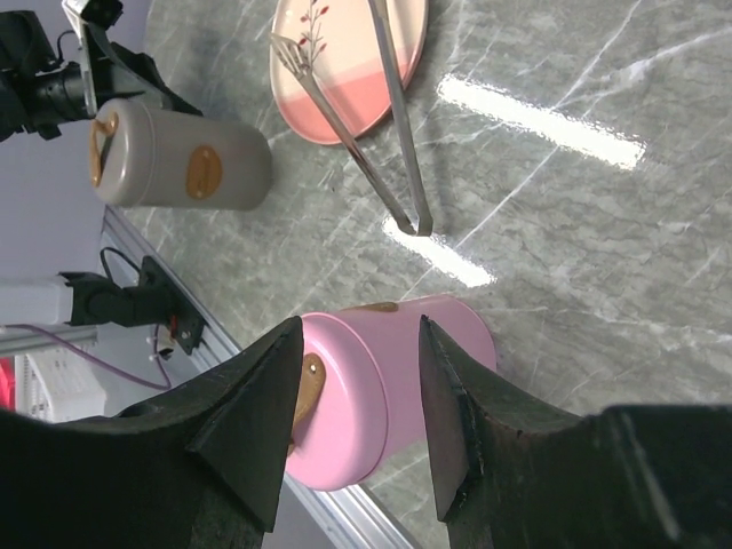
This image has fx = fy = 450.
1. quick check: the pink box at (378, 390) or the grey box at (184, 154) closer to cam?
The pink box.
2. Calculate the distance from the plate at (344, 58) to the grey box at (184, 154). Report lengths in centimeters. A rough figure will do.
19 centimetres.
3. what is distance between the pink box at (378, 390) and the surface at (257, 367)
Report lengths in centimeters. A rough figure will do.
16 centimetres.
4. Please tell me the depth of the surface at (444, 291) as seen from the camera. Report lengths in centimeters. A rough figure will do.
39 centimetres.
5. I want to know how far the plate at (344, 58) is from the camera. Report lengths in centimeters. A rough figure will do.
44 centimetres.
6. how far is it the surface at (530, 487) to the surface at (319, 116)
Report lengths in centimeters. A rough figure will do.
46 centimetres.
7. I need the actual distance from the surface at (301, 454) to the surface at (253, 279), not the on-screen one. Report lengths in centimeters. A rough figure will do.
33 centimetres.
